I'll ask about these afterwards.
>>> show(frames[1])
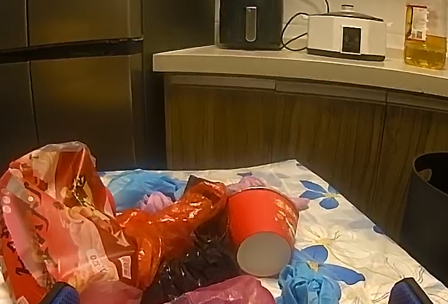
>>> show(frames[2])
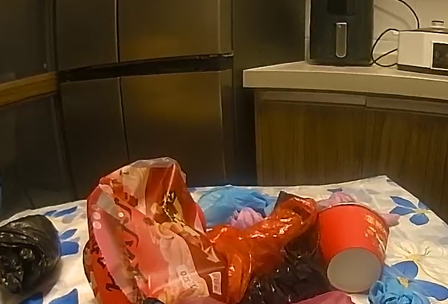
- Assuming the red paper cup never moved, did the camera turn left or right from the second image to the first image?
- right
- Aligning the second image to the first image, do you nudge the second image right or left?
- left
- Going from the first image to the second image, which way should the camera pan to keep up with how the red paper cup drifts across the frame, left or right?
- right
